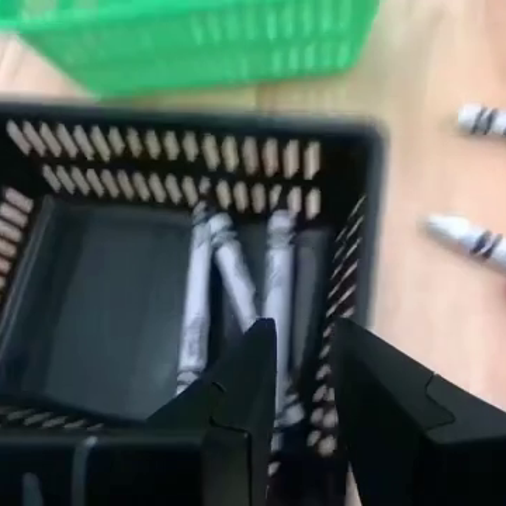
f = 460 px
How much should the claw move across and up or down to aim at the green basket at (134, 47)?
Move 62 mm left and 70 mm up.
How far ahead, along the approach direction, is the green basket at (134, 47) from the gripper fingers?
Roughly 98 mm.
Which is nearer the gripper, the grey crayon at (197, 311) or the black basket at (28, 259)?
I'd say the grey crayon.
